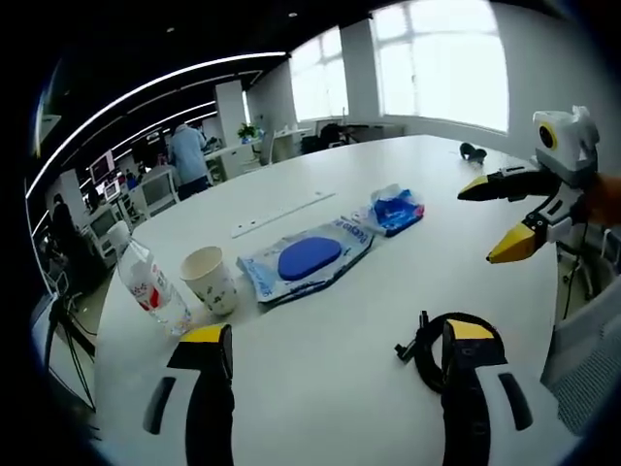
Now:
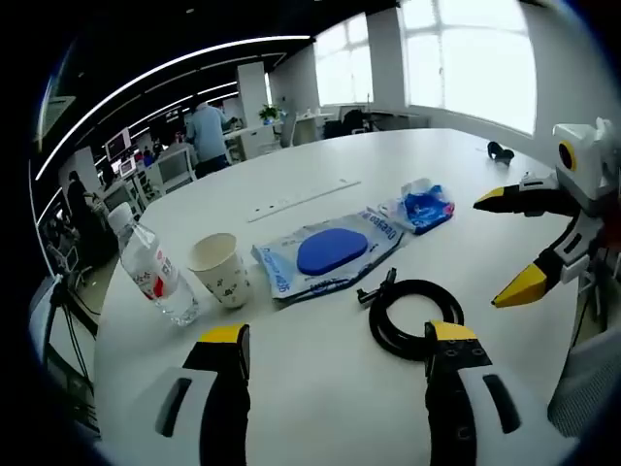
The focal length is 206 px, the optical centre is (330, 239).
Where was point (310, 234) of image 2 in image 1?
[288, 244]
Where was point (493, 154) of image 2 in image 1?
[466, 155]
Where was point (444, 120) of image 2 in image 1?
[419, 127]
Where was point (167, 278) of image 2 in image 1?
[162, 289]
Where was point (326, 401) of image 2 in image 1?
[312, 390]
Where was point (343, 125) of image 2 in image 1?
[319, 140]
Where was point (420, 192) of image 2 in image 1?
[390, 197]
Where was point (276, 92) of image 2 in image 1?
[253, 110]
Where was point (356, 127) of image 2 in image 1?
[333, 141]
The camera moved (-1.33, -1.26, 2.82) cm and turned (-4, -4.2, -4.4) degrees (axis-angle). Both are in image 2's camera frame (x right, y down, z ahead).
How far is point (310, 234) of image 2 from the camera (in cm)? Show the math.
Same point in image 1: (288, 244)
Lens distortion: small
Without the rotation = (288, 244) rotated by (4, 4.2, 4.4) degrees = (304, 227)
Parallax in y = 227 - 234 = -7 px, too small to triangulate
Depth ≈ 33.3 cm
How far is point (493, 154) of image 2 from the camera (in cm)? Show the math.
Same point in image 1: (466, 155)
Lens distortion: too large to triangulate
Depth ≈ 72.8 cm
